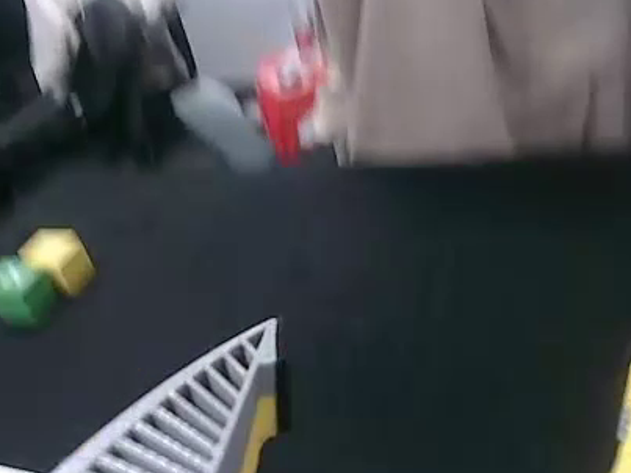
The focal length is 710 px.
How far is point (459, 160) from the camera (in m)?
0.58
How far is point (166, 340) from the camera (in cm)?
48.8
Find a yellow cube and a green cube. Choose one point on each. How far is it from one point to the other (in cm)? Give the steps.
Yellow cube: pixel (60, 259), depth ≈ 57.3 cm
Green cube: pixel (18, 290), depth ≈ 54.8 cm
Gap in the image plane ≈ 3.2 cm
Depth gap = 57.3 - 54.8 = 2.5 cm
Distance = sqrt(gap in the image plane^2 + depth gap^2) = sqrt(3.2^2 + 2.5^2) = 4.1 cm
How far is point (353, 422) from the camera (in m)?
0.38
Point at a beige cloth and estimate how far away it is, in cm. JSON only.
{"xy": [558, 0], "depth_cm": 57.2}
